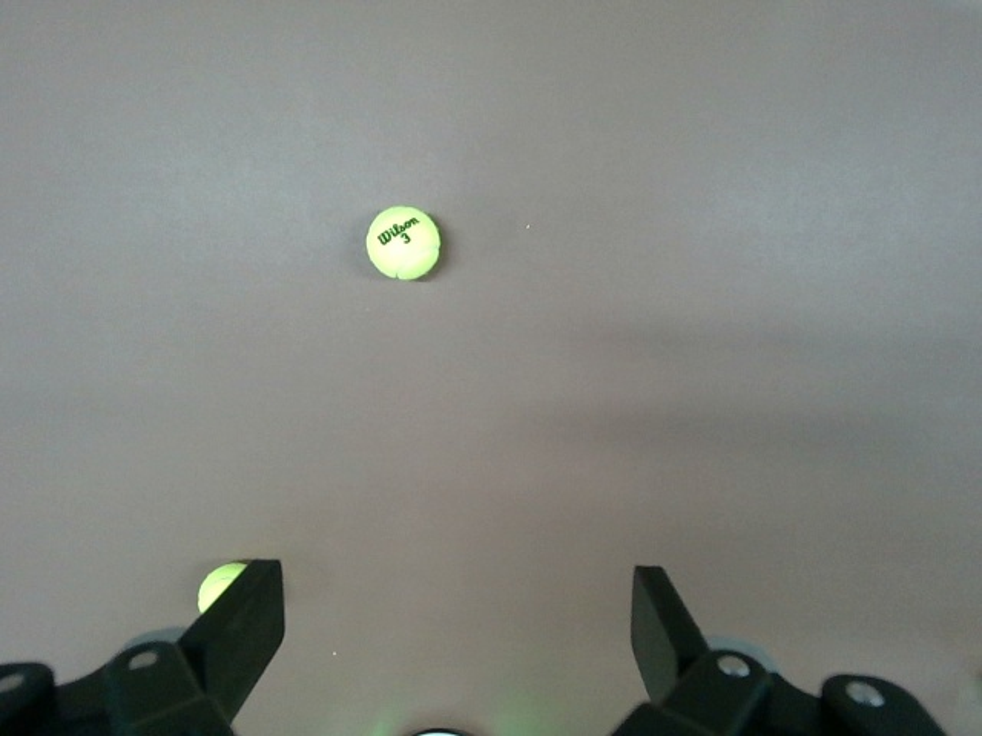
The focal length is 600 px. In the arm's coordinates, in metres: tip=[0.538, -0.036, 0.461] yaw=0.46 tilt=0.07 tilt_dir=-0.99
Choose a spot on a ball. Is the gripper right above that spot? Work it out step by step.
Ball: at (404, 236)
Where the gripper would land: (482, 364)
Gap right in the picture: about -0.067 m
Gap up in the picture: about 0.129 m
Picture right, in the arm's axes = (cos(yaw), sin(yaw)) = (cos(0.46), sin(0.46)) = (0.896, 0.444)
Picture up, in the arm's axes = (-sin(yaw), cos(yaw)) = (-0.444, 0.896)
Move = gap right * picture right + gap up * picture up = -0.067 * (0.896, 0.444) + 0.129 * (-0.444, 0.896) = (-0.117, 0.086) m
New position = tip + move = (0.538, -0.036) + (-0.117, 0.086) = (0.421, 0.050) m
Length of the move = sqrt((-0.117)^2 + 0.086^2) = 0.145 m
Lined up (within 0.02 m)? 0.145 >= 0.02, so no
